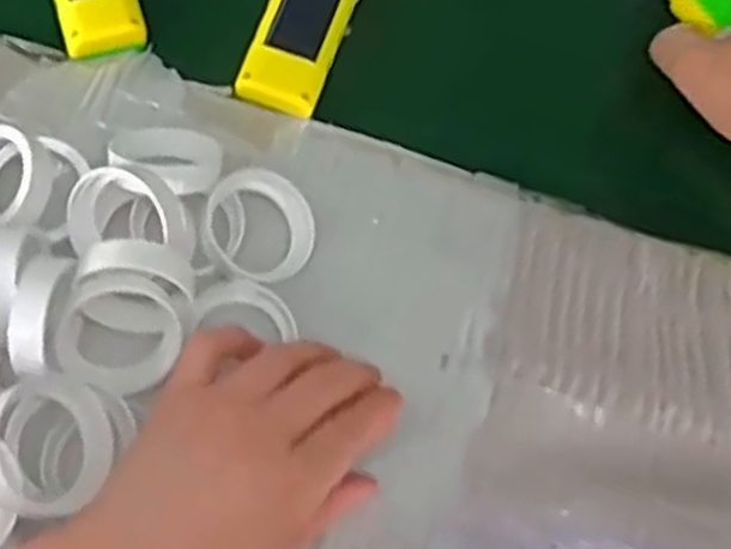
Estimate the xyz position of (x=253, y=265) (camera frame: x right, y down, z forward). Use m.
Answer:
(-0.053, -0.004, 0.441)

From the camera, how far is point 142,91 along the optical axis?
0.450 metres

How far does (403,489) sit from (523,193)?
159 mm

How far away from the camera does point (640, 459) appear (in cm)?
44.4

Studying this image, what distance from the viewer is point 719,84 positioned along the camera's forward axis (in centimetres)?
43.1

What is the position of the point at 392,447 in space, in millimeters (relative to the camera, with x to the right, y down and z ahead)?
(11, 76, 427)

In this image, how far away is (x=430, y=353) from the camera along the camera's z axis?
44.2 centimetres

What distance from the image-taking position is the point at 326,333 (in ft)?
1.437

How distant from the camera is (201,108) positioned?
0.460m

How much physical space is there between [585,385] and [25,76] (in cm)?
31.0

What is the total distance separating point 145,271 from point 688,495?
0.844 feet

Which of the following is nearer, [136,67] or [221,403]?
[221,403]

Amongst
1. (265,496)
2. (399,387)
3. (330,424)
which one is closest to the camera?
(265,496)

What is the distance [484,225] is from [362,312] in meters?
0.075

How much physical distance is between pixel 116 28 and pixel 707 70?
27.8 cm

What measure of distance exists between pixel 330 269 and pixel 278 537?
0.138 m

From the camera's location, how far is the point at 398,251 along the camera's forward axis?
0.453m

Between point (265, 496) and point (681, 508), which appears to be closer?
point (265, 496)

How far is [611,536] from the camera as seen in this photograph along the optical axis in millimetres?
427

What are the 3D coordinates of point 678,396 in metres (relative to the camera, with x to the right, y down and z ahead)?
(0.141, 0.054, 0.455)

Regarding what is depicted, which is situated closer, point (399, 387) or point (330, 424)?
point (330, 424)

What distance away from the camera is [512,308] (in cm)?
45.3

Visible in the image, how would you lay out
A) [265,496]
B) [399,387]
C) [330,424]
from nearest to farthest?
1. [265,496]
2. [330,424]
3. [399,387]
